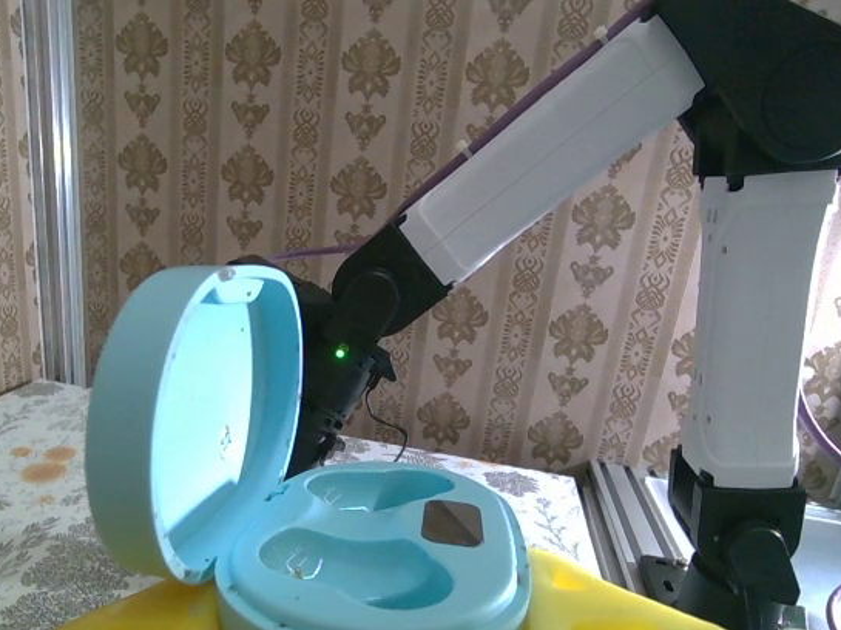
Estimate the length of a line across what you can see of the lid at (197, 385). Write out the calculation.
True size ≈ 3.9 cm
Edges: (163, 575), (219, 268)
Size in the image = sqrt((219 - 163)^2 + (575 - 268)^2) = 312 px
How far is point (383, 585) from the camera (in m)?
0.07
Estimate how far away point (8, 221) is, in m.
0.73
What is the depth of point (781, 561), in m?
0.38
